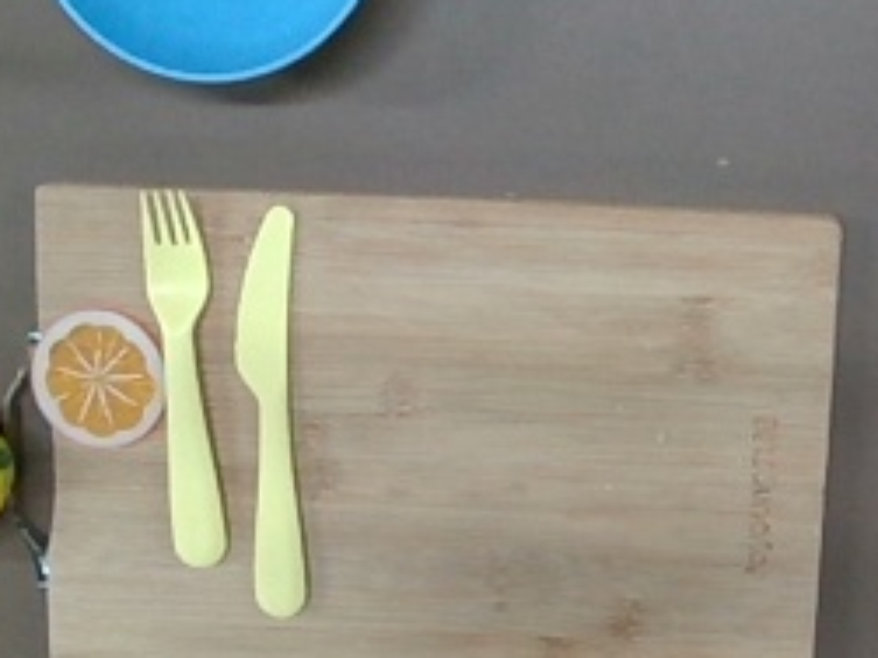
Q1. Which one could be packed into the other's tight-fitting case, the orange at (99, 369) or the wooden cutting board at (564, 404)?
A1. The orange

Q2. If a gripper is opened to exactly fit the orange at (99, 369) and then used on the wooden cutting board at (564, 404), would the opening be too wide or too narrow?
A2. Too narrow

